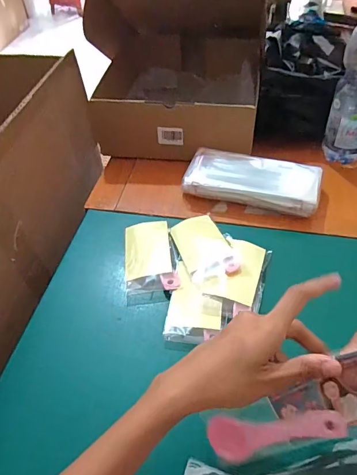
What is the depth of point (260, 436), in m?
0.286
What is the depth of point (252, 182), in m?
0.538
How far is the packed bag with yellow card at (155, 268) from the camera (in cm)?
48.9
